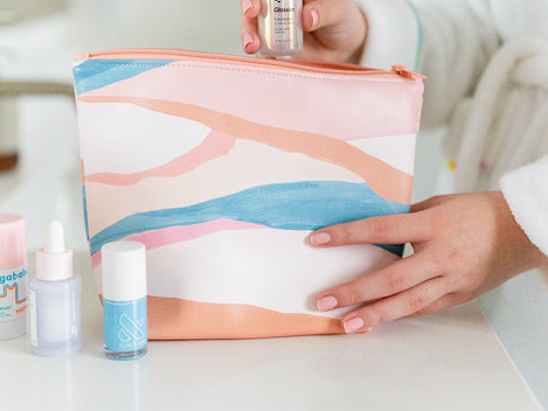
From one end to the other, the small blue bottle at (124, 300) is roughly 0.075 m.
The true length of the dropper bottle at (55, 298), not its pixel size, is 0.087 m.
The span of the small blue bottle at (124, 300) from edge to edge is 0.027 m.
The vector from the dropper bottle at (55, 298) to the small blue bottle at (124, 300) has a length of 0.045 m.
